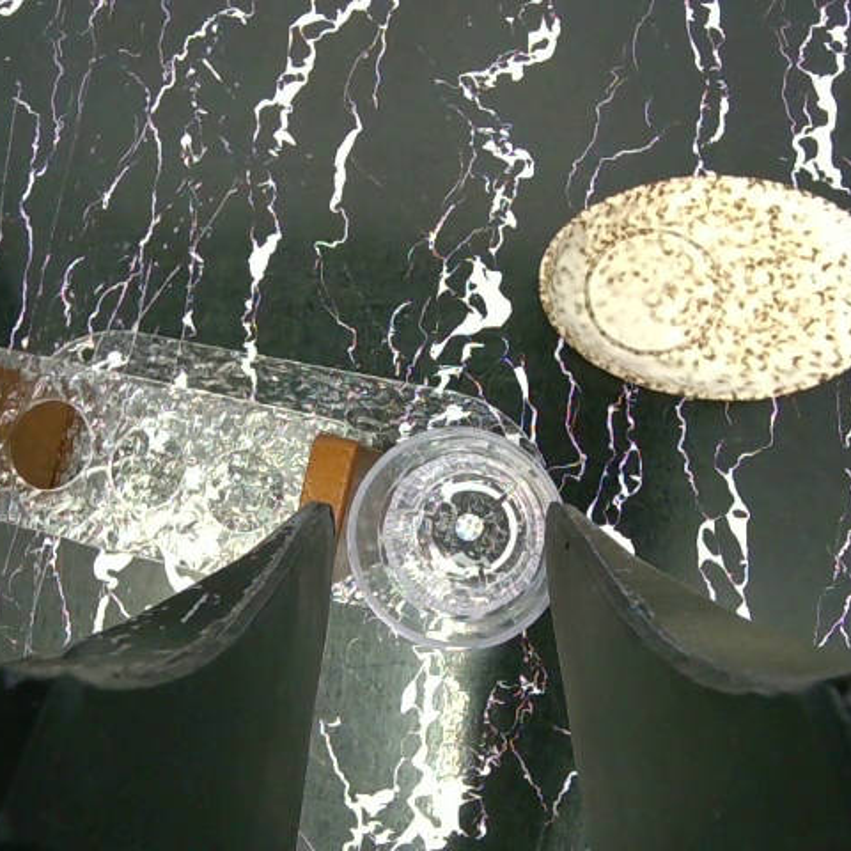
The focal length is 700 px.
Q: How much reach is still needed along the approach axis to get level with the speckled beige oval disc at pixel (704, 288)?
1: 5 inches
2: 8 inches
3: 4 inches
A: 2
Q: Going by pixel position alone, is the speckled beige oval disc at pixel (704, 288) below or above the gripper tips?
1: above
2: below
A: 1
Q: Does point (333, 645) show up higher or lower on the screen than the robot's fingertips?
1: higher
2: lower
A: 2
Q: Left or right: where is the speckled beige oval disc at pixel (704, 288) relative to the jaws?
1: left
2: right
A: 2
